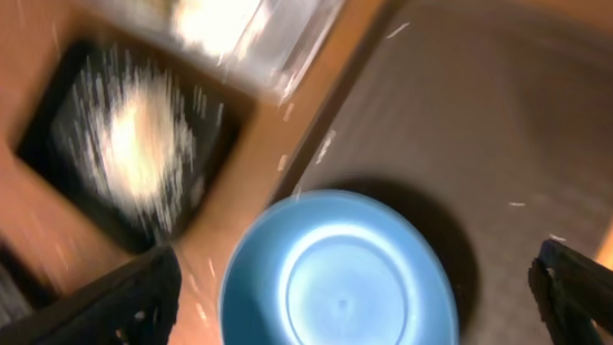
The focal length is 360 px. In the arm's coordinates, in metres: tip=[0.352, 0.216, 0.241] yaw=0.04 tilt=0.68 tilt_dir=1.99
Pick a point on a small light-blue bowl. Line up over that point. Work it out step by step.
Small light-blue bowl: pixel (334, 281)
Spot straight below the gripper: (430, 232)
Offset right in the picture ≈ -0.090 m
Offset up in the picture ≈ -0.047 m
Picture right, in the arm's axes = (cos(yaw), sin(yaw)) = (cos(0.04), sin(0.04)) = (0.999, 0.040)
Picture up, in the arm's axes = (-sin(yaw), cos(yaw)) = (-0.040, 0.999)
Move = offset right × picture right + offset up × picture up = -0.090 × (0.999, 0.040) + (-0.047) × (-0.040, 0.999) = (-0.088, -0.051) m
Goal = tip + move = (0.352, 0.216) + (-0.088, -0.051) = (0.264, 0.165) m
Distance to move = √((-0.088)² + (-0.051)²) = 0.102 m
Lined up to begin with (within 0.02 m)? 0.102 ≥ 0.02, so no
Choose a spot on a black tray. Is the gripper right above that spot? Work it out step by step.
Black tray: pixel (483, 125)
Spot straight below the gripper: (430, 232)
Offset right in the picture ≈ 0.051 m
Offset up in the picture ≈ 0.094 m
Picture right, in the arm's axes = (cos(yaw), sin(yaw)) = (cos(0.04), sin(0.04)) = (0.999, 0.040)
Picture up, in the arm's axes = (-sin(yaw), cos(yaw)) = (-0.040, 0.999)
Move = offset right × picture right + offset up × picture up = 0.051 × (0.999, 0.040) + 0.094 × (-0.040, 0.999) = (0.047, 0.096) m
Goal = tip + move = (0.352, 0.216) + (0.047, 0.096) = (0.399, 0.312) m
Distance to move = √(0.047² + 0.096²) = 0.107 m
Lined up (within 0.02 m)? 0.107 ≥ 0.02, so no
